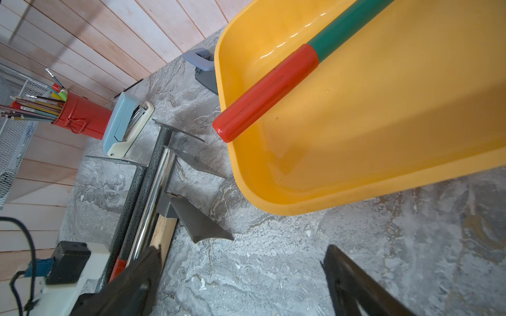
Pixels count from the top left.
In a camera coordinate system whose z axis points into the scene, would the green shaft sit at a higher z than the long pale wooden handle located at 166,224?
no
If you tore the picture into two strips with a vertical tear separating the red handle located at 267,91 from the green shaft, which strip would the red handle located at 267,91 be on, the left or right strip?
left
Splitting the picture with one vertical line so the red handle located at 267,91 and the long pale wooden handle located at 166,224 land on different sides, which side gets the long pale wooden handle located at 166,224: right or left?
left
Would it be incorrect to say the green shaft sits farther from the lens than the long pale wooden handle located at 166,224?
yes
If the long pale wooden handle located at 166,224 should be pushed toward the green shaft, do the fingers go on its right or left side in the camera image?
left
If a horizontal line swept up the image from its bottom edge, which would it touch first, the long pale wooden handle located at 166,224 or the red handle located at 267,91?
the long pale wooden handle
